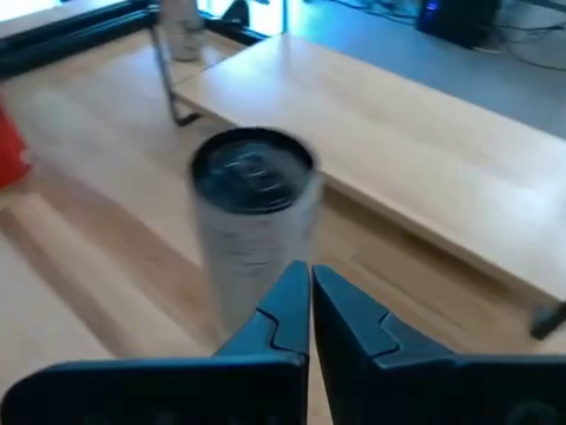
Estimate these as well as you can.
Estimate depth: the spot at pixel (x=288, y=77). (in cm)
43.0
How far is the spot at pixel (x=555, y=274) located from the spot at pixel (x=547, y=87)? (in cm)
241.8
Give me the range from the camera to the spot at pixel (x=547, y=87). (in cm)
215.3
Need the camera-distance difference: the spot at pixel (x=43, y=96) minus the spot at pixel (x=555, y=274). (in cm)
20.6
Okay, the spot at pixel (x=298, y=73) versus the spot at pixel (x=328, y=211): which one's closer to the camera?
spot at pixel (x=328, y=211)
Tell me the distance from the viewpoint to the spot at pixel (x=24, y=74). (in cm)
50.5
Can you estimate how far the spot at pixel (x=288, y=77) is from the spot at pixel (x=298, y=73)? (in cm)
1.5
